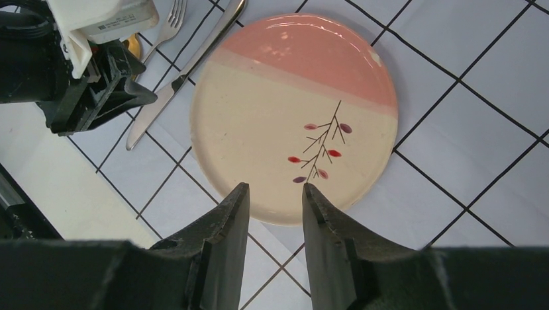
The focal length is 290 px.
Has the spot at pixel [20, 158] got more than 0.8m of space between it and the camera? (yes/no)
No

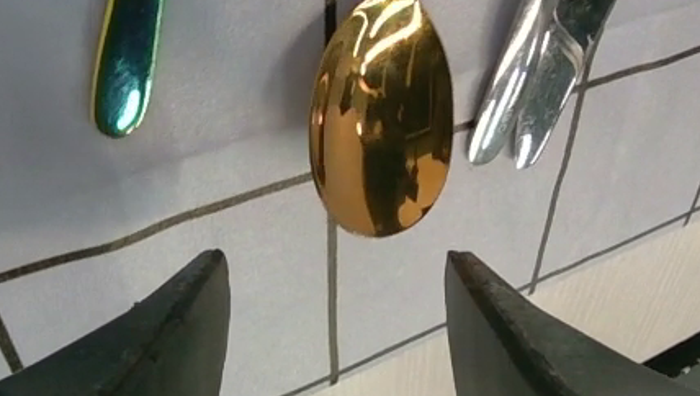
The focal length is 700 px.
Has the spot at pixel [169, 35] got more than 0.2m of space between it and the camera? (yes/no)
No

